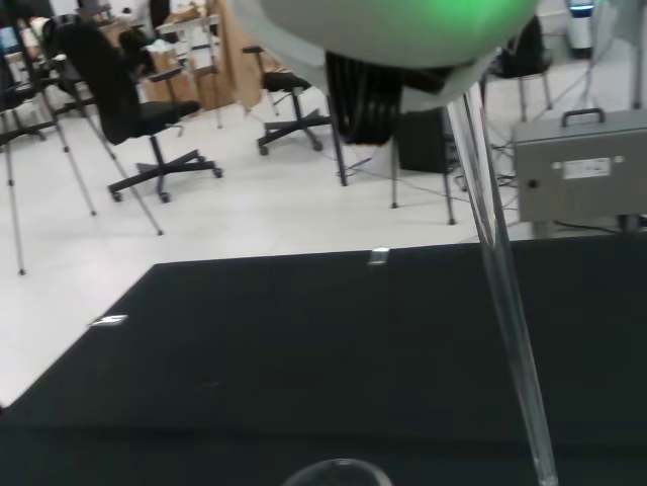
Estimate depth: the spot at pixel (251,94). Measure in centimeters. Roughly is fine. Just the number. 386
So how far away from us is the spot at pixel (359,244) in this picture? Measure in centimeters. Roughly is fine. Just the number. 257
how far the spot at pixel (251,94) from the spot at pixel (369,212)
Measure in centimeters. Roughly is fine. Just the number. 145
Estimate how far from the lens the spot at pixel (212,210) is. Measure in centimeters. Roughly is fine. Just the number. 327
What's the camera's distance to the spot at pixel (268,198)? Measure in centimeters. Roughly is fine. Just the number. 325
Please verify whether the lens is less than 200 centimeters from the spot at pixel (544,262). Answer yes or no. Yes.
